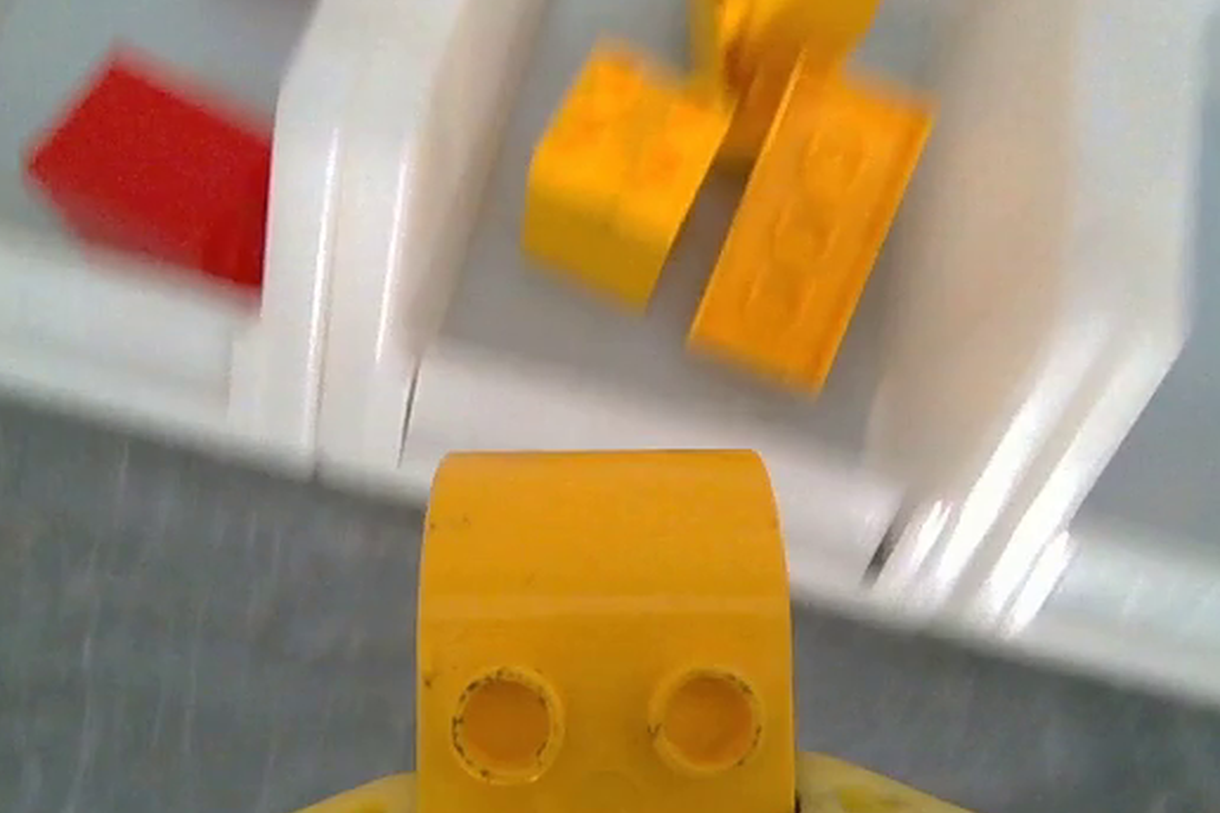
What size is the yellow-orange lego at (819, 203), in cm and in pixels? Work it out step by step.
Physical span ≈ 6.6 cm
Endpoints: (751, 367), (867, 88)
Span in pixels = √((867 − 751)² + (367 − 88)²) = 302 px
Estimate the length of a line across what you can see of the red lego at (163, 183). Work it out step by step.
Physical span ≈ 3.4 cm
Endpoints: (130, 250), (206, 100)
Span in pixels = √((206 − 130)² + (250 − 100)²) = 168 px
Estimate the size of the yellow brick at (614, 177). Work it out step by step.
Physical span ≈ 4.7 cm
Endpoints: (568, 271), (665, 76)
Span in pixels = √((665 − 568)² + (271 − 76)²) = 218 px
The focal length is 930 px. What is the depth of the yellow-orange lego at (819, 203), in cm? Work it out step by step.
Depth = focal length × physical span / span in pixels = 930 × 6.6 / 302 = 20.3 cm
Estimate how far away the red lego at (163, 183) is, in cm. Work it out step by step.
Depth = focal length × physical span / span in pixels = 930 × 3.4 / 168 = 18.8 cm
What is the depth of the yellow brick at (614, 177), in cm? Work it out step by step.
Depth = focal length × physical span / span in pixels = 930 × 4.7 / 218 = 20.1 cm
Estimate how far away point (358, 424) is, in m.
0.164
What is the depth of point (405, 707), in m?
0.189
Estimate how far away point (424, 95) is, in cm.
13.8
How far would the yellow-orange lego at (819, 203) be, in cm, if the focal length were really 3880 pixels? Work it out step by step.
Depth = focal length × physical span / span in pixels = 3880 × 6.6 / 302 = 84.8 cm
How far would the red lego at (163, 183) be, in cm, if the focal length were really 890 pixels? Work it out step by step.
Depth = focal length × physical span / span in pixels = 890 × 3.4 / 168 = 18.0 cm
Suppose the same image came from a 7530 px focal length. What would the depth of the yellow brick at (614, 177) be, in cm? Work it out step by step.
Depth = focal length × physical span / span in pixels = 7530 × 4.7 / 218 = 162.3 cm
